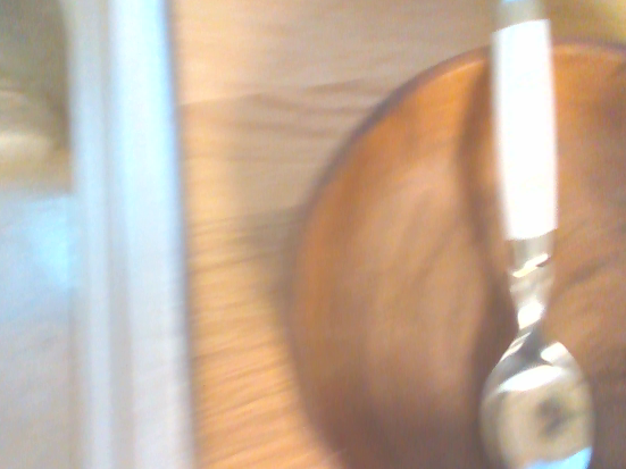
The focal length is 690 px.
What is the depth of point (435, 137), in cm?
25.9
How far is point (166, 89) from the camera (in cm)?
29.2
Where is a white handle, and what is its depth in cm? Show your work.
Position in the image: (524, 97)
Edge pixels: (520, 23), (530, 237)
Apparent size = √((530 − 520)² + (237 − 23)²) = 214 px
True size ≈ 7.3 cm
Depth = focal length × true size ÷ apparent size = 690 × 7.3 ÷ 214 = 23.5 cm
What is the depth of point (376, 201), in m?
0.264
